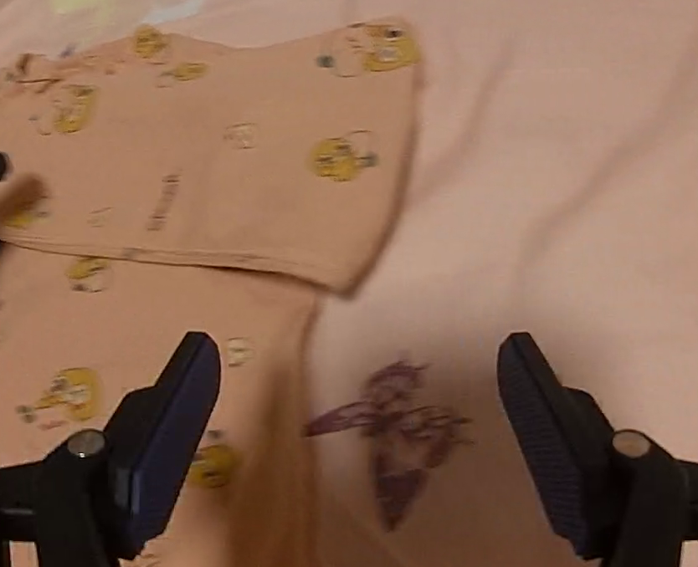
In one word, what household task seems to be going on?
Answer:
Folding
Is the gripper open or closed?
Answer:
The gripper is open.
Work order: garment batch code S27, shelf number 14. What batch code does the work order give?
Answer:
The batch code is S27.
How much distance lies between the pink sheet at (614,133) and the peach garment at (196,158), point to point?
Answer:
7.7in
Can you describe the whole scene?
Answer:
A peach garment printed with small yellow cartoon figures lies on a pale pink fabric surface, partly folded over. A purple winged figure is printed on the pink fabric beside it. Two dark gripper jaws reach in from the bottom of the view.
